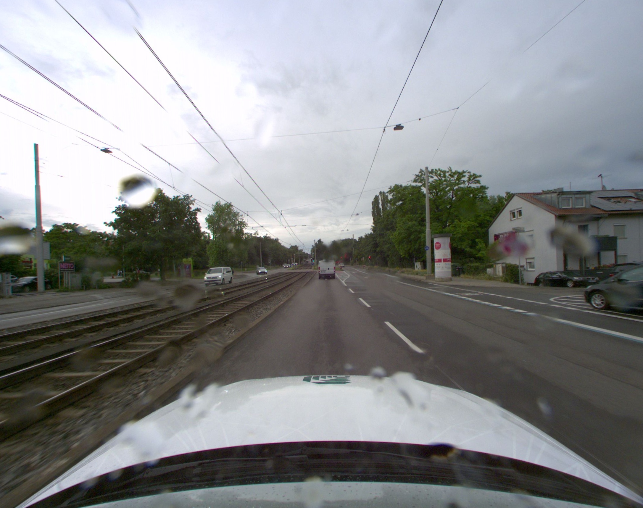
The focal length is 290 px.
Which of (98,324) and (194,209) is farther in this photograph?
(194,209)

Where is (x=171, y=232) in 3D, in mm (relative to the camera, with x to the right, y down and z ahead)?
(-17663, -2434, 33943)

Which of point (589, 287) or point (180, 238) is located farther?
point (180, 238)

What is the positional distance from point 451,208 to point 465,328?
33.6 meters

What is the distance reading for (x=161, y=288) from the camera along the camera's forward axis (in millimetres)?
30355

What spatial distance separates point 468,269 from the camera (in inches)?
1122

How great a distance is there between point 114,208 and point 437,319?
130 ft

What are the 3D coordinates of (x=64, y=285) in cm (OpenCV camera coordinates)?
(-2434, 292, 2706)

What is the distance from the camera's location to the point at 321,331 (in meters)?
7.16

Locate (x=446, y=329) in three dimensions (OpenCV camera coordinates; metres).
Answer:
(3.12, 1.86, 7.08)

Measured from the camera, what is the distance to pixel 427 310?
10.0 meters

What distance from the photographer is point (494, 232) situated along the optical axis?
34.5m

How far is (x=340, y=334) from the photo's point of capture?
6.70 metres

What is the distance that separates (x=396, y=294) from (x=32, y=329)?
14.7 meters

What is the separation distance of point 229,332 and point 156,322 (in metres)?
3.69

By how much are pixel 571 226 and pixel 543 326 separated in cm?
2517

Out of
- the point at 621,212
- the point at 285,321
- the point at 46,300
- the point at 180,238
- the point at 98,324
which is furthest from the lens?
the point at 180,238

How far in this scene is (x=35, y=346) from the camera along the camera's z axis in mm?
6319

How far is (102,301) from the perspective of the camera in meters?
19.9

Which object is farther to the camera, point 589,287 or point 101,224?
point 101,224

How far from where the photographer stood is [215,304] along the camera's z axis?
13711 mm

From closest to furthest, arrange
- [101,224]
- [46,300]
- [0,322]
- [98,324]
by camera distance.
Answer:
1. [98,324]
2. [0,322]
3. [46,300]
4. [101,224]

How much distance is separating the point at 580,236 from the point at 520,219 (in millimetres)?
5494
